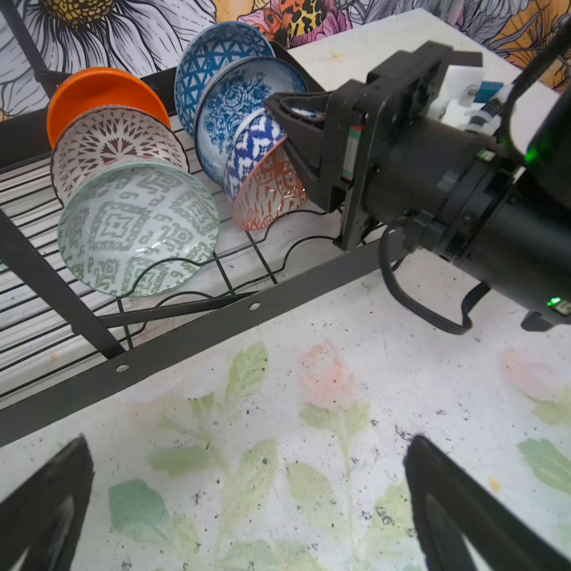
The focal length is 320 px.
Q1. Say whether the arm needs to shift left or right to align with the orange bowl at (95, 88).
A1. left

Q2. Compute the x-y correction (tool frame, no approach) needed to point the gripper at the blue-and-white bowl at (253, 78). In mm, please. Positive means right and down.
A2. (7, -105)

Q3. How far must the jaws travel forward to reach the level of the orange bowl at (95, 88) in mm?
A3. 265

Q4. How much more must the gripper move forward for its fingers to be level with the blue-and-white bowl at (253, 78) in mm?
A4. 253

